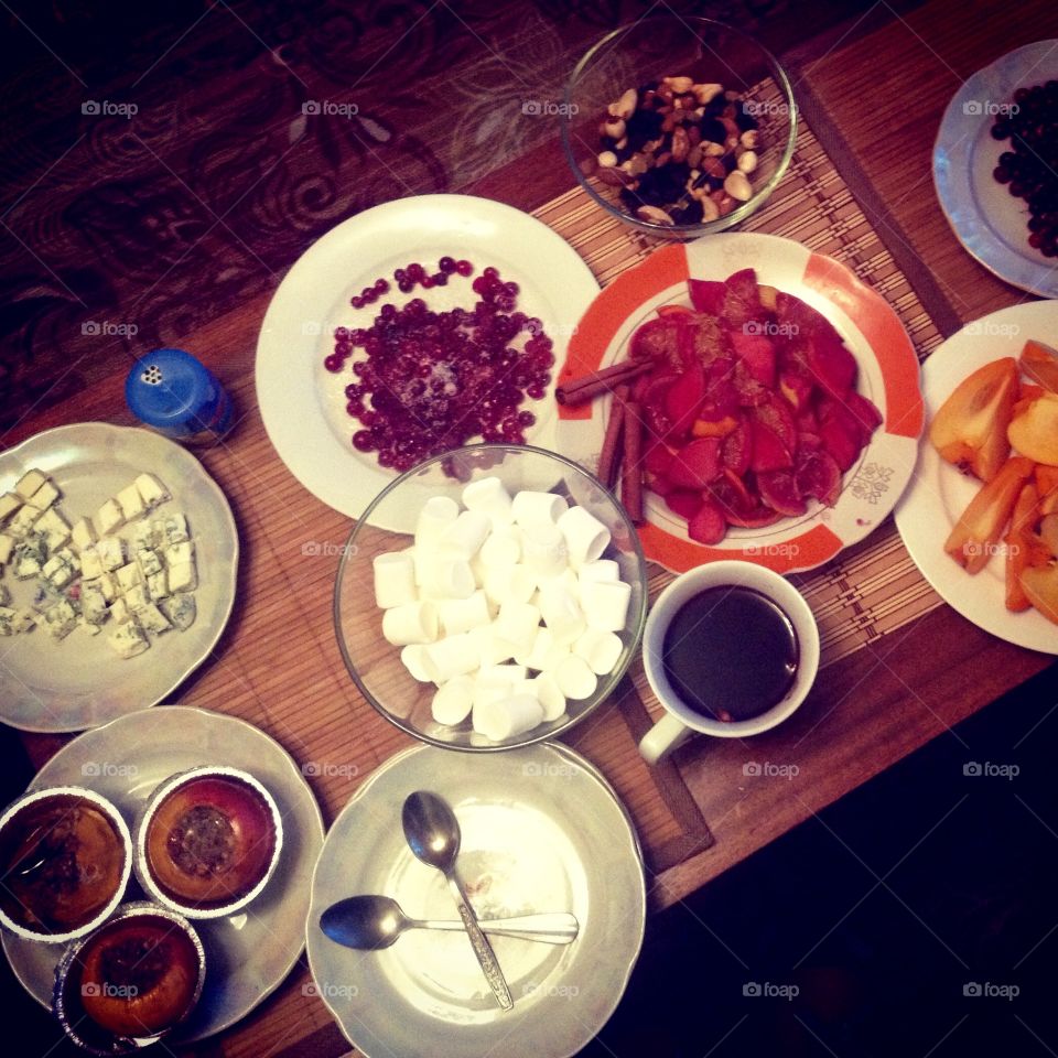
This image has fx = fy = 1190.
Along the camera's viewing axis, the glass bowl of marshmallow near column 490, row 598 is 0.632 m out.
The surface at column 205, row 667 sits 0.670 m from the camera.
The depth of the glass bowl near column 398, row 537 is 0.660 m.
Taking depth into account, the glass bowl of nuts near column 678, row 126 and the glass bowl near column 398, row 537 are 0.283 m apart.
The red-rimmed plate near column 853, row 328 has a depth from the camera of 0.656 m.
